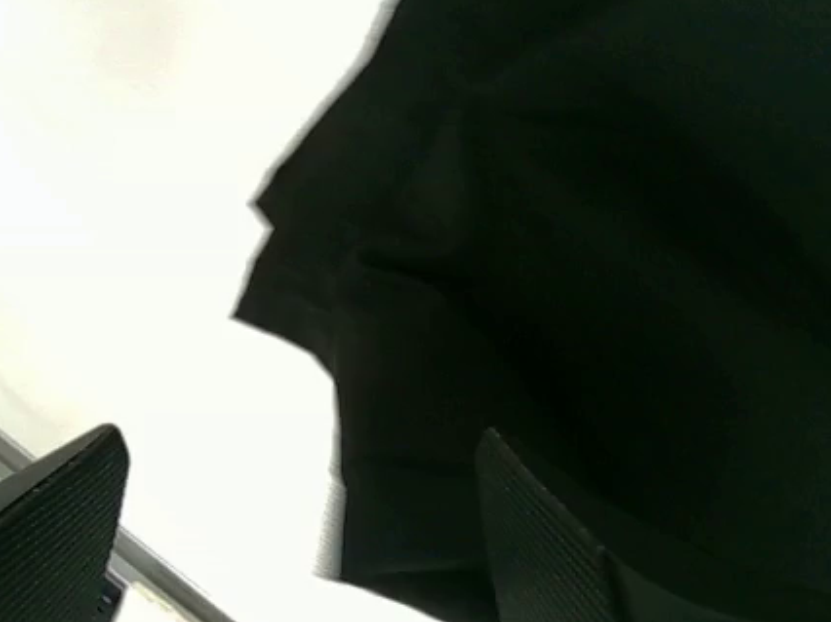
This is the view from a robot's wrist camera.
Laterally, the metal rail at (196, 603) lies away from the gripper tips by 6.9cm left.
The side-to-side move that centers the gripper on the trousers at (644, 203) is 9.0cm right.
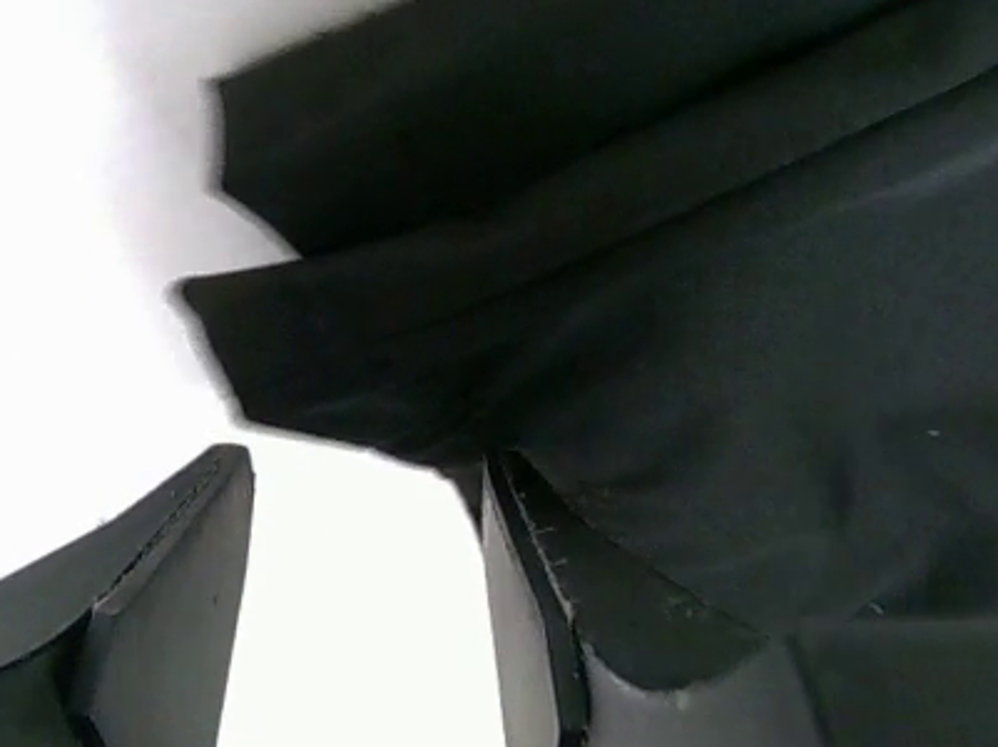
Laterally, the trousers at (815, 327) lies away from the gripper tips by 6.8cm right.
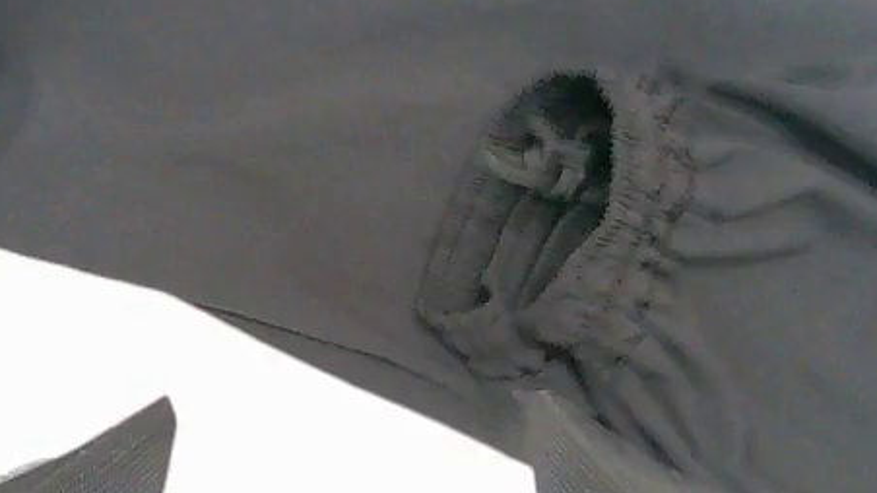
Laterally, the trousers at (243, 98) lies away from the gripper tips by 6.0cm left.
